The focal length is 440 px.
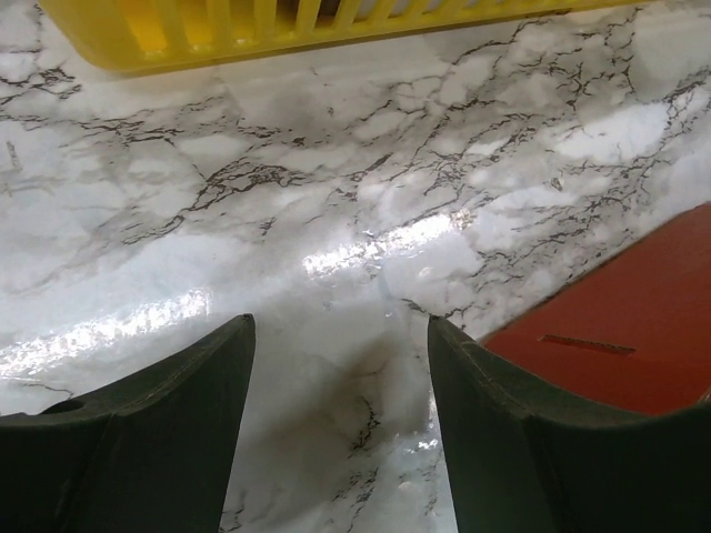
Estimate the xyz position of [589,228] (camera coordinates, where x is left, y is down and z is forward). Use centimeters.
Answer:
(-10.7, -2.0, 20.0)

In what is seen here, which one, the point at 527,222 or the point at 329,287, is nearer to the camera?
the point at 329,287

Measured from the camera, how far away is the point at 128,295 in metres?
0.14

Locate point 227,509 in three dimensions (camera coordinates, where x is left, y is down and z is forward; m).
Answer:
(0.044, 0.080, 0.145)

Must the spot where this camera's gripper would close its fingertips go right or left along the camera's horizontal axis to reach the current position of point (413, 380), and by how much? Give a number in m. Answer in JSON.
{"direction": "right", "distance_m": 0.028}

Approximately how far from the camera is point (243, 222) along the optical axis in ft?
0.52

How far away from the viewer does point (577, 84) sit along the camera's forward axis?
209mm

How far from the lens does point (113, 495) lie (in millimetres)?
66

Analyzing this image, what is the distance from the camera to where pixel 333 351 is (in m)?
0.16

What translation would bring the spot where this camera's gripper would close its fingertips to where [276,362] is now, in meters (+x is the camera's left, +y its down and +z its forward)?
(0.023, 0.014, 0.006)

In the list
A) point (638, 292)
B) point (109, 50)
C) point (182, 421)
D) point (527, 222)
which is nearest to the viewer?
point (182, 421)

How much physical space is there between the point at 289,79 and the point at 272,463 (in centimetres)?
14.4

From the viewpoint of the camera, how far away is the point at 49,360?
0.448 ft

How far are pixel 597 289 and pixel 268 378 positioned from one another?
13.4 centimetres

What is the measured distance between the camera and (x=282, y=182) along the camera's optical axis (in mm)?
164

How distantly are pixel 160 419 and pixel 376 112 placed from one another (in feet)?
0.47

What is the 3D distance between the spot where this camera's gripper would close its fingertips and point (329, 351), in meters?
0.02

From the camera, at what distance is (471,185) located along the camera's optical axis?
0.611 ft

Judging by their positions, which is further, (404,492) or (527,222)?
(527,222)

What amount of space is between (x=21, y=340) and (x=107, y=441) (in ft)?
0.33

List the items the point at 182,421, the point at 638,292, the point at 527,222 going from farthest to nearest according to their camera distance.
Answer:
the point at 527,222, the point at 638,292, the point at 182,421

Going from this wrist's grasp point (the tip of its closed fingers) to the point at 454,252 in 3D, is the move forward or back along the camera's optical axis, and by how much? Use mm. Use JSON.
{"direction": "forward", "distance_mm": 31}

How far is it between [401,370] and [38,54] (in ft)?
0.56

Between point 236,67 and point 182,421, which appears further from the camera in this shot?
point 236,67

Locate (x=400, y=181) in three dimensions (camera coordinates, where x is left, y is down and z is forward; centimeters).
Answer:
(-1.7, -3.7, 17.7)

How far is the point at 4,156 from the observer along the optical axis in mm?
141

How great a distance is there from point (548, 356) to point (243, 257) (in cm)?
11.0
